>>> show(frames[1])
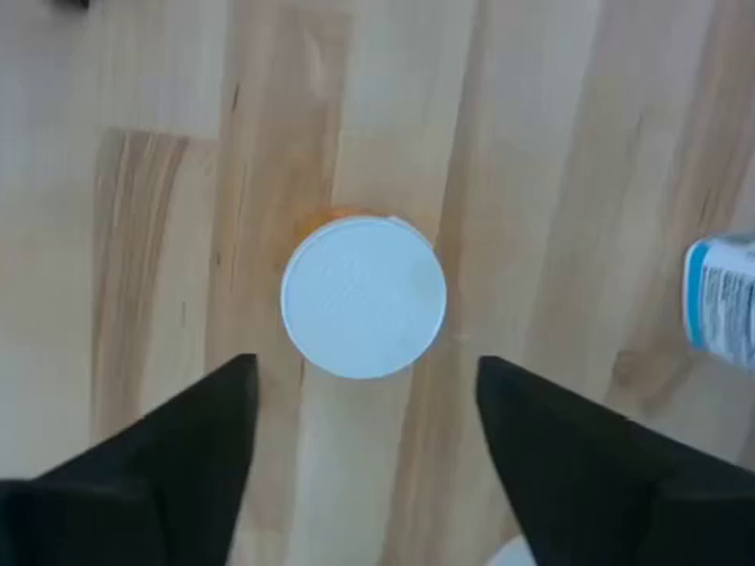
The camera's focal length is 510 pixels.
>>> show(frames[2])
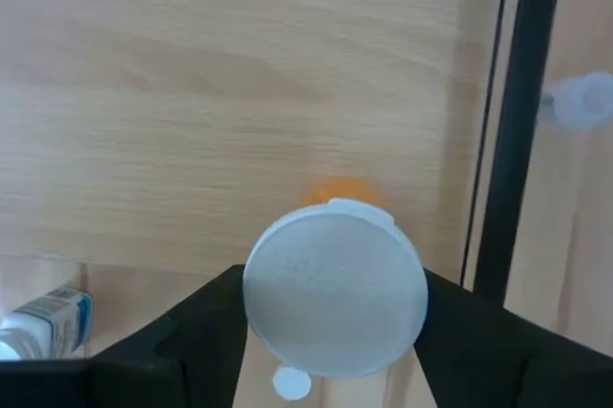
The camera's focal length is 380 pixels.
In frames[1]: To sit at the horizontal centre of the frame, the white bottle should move left.
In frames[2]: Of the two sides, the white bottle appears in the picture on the left.
